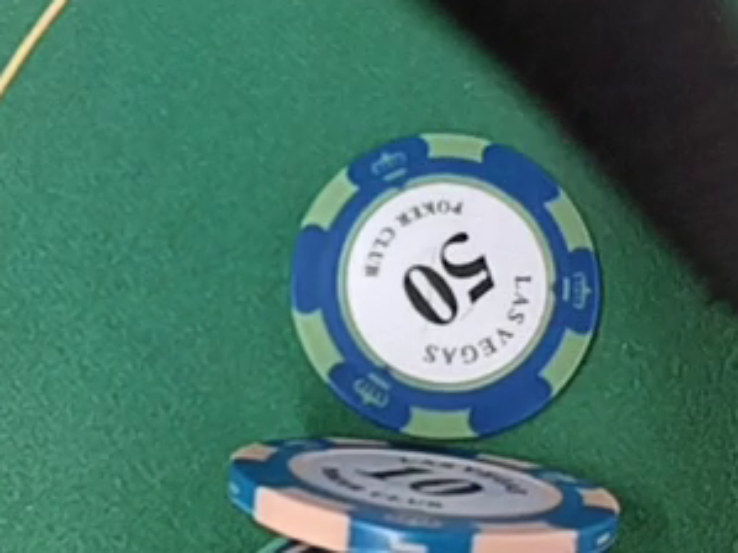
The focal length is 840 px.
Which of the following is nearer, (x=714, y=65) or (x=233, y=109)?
(x=714, y=65)

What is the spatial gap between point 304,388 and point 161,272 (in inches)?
0.94

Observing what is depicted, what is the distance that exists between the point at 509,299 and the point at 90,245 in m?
0.06

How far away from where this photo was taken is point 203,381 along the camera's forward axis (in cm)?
10.6

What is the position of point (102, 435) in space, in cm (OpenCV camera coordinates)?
(-3.4, 2.1, 10.4)

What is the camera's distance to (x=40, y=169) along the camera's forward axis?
110mm

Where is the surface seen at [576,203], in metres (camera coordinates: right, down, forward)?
(0.028, -0.010, 0.112)

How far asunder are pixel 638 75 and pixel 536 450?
0.259 ft

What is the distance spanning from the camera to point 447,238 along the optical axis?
108 millimetres

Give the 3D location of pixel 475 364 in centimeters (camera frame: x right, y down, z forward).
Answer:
(1.3, 1.1, 10.5)

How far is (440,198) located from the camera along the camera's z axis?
10.9 cm

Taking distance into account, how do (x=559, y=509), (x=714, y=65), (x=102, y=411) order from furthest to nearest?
(x=102, y=411), (x=559, y=509), (x=714, y=65)

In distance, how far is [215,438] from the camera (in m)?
0.10

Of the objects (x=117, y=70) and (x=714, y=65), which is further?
(x=117, y=70)

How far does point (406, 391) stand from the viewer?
10.4 cm

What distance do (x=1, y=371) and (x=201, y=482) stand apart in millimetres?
31

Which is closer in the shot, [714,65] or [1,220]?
[714,65]

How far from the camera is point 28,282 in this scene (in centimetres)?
10.7

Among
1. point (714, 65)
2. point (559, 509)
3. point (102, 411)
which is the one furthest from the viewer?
point (102, 411)

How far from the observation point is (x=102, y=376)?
105mm

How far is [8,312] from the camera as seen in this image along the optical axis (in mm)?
106

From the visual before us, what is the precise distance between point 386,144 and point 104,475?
0.06 m
